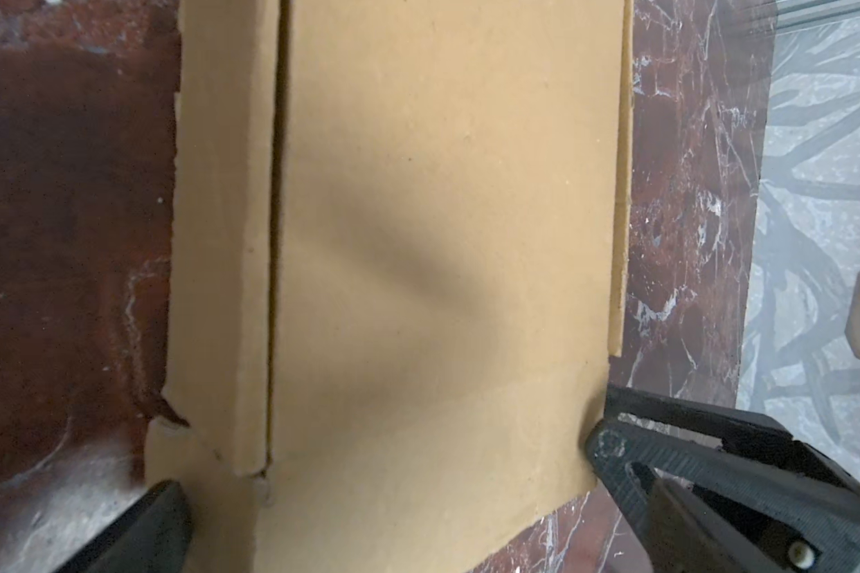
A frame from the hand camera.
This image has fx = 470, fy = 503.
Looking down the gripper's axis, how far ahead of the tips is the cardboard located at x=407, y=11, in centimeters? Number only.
5.4

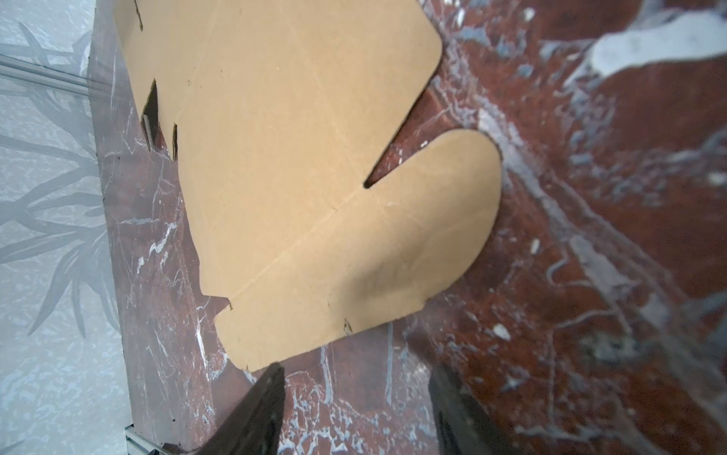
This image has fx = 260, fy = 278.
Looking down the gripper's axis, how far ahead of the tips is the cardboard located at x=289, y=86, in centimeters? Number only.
9.1

